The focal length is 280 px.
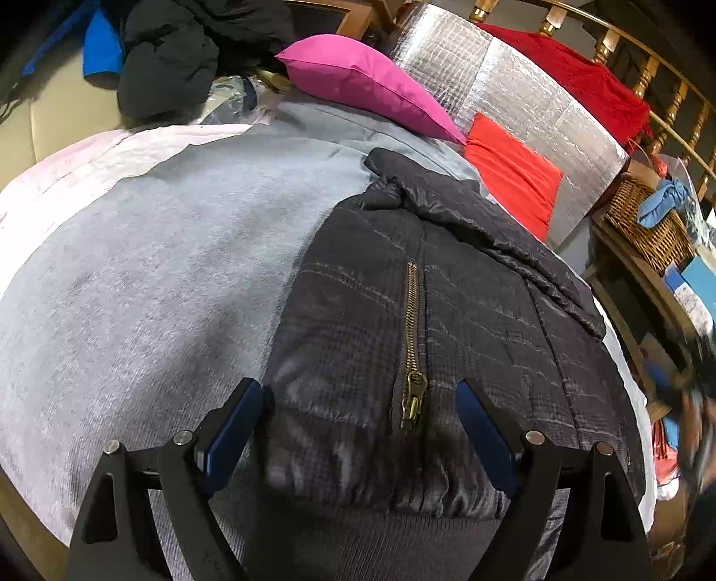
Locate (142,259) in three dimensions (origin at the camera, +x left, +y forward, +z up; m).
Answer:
(0.145, 0.142, 0.032)

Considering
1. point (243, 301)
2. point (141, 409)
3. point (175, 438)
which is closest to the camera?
point (175, 438)

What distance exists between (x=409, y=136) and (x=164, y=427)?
2.032ft

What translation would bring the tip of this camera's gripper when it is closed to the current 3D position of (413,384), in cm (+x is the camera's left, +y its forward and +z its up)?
(-2.9, 0.2, -0.4)

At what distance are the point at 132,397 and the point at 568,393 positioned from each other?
12.16 inches

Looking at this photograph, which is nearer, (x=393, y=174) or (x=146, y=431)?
(x=146, y=431)

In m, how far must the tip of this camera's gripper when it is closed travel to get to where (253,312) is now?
0.07

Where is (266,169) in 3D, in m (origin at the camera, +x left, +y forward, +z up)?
(0.107, 0.283, 0.163)

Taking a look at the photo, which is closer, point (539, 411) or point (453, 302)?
point (539, 411)

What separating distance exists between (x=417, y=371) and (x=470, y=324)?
0.08 meters

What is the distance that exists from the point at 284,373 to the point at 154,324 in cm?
7.7

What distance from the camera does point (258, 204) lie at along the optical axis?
0.729ft

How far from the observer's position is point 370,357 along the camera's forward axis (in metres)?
0.13

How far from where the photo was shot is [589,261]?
0.94m

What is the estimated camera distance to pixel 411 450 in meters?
0.11

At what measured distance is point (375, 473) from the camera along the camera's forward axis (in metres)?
0.10

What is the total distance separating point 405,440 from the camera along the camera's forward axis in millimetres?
111

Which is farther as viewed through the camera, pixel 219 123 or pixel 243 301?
pixel 219 123

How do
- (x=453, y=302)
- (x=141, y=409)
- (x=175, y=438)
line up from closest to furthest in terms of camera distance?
1. (x=175, y=438)
2. (x=141, y=409)
3. (x=453, y=302)

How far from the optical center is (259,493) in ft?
0.28

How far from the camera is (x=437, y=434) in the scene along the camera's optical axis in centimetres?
11.7

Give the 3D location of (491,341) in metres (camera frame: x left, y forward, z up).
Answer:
(-0.102, 0.191, -0.026)

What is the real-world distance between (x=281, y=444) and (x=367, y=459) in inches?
1.36

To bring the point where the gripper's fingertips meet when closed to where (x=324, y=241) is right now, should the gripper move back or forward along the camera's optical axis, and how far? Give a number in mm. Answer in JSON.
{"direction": "forward", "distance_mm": 51}

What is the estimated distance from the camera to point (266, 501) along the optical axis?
83mm

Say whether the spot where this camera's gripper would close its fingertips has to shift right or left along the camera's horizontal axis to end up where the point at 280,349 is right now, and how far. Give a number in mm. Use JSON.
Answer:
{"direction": "left", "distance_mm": 35}

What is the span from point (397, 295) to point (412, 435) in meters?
0.09
